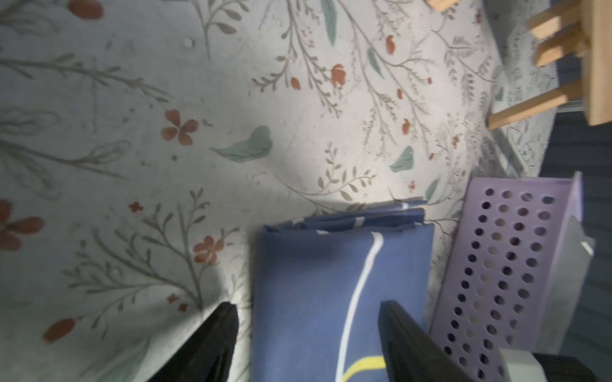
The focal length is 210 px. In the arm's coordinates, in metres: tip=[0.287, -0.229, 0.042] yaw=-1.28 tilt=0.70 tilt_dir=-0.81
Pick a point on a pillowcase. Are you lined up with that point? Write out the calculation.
Pillowcase: at (331, 281)
Going straight down, the gripper lands at: (287, 293)
Offset right in the image ~ 0.025 m
Offset up in the image ~ 0.000 m
Image right, in the arm's axes = (cos(yaw), sin(yaw)) = (cos(-1.28), sin(-1.28)) = (0.287, -0.958)
Image up, in the arm's axes = (-sin(yaw), cos(yaw)) = (0.958, 0.287)
Move = offset right * image right + offset up * image up = 0.025 * (0.287, -0.958) + 0.000 * (0.958, 0.287) = (0.007, -0.024) m
Target = tip + move = (0.287, -0.229) + (0.007, -0.024) = (0.294, -0.253) m
Length of the move = sqrt(0.007**2 + (-0.024)**2) = 0.025 m
Lined up (within 0.02 m)? 0.025 >= 0.02, so no
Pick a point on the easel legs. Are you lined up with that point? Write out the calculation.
Easel legs: at (546, 99)
Going straight down, the gripper lands at: (287, 293)
Offset right in the image ~ 0.289 m
Offset up in the image ~ 0.115 m
Image right, in the arm's axes = (cos(yaw), sin(yaw)) = (cos(-1.28), sin(-1.28)) = (0.287, -0.958)
Image up, in the arm's axes = (-sin(yaw), cos(yaw)) = (0.958, 0.287)
Move = offset right * image right + offset up * image up = 0.289 * (0.287, -0.958) + 0.115 * (0.958, 0.287) = (0.193, -0.244) m
Target = tip + move = (0.287, -0.229) + (0.193, -0.244) = (0.480, -0.473) m
Length of the move = sqrt(0.193**2 + (-0.244)**2) = 0.311 m
Lined up (within 0.02 m)? 0.311 >= 0.02, so no
